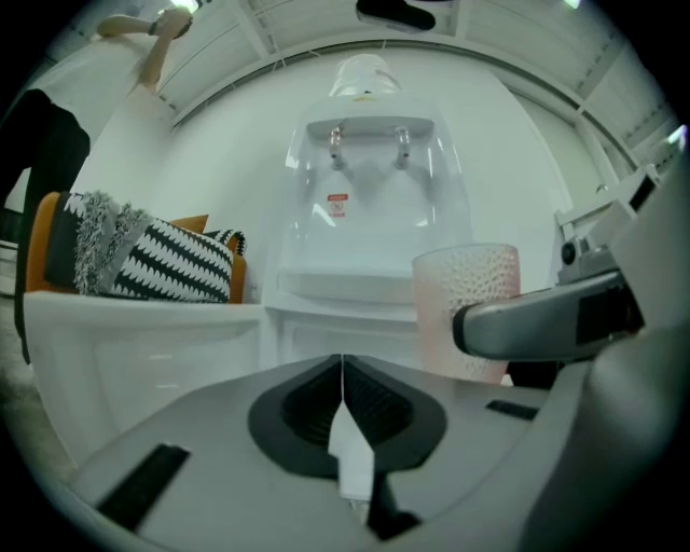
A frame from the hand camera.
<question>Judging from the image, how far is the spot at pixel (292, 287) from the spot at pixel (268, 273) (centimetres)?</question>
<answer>5.0 centimeters.</answer>
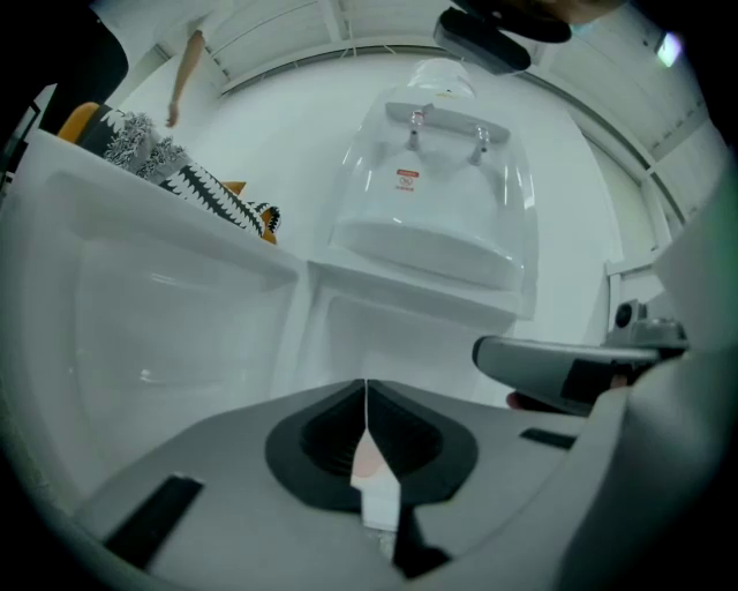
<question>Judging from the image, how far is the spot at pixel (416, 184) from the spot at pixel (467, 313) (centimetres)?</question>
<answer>20.2 centimeters.</answer>
